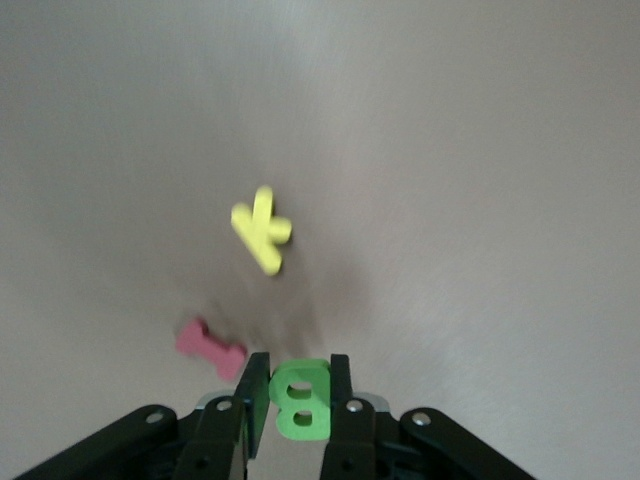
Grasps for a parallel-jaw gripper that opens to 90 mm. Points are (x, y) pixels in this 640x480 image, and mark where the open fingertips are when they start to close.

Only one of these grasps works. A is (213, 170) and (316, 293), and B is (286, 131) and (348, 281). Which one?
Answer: A

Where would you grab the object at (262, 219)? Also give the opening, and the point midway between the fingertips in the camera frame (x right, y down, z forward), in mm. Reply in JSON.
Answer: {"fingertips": [[231, 257], [305, 205]], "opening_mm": 43, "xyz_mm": [-26, -6, 183]}

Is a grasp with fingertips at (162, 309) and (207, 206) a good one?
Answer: No

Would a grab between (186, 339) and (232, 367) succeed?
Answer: No

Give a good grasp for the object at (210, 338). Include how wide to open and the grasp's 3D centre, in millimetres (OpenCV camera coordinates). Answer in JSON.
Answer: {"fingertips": [[174, 312], [258, 375]], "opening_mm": 51, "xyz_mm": [-52, 48, 188]}

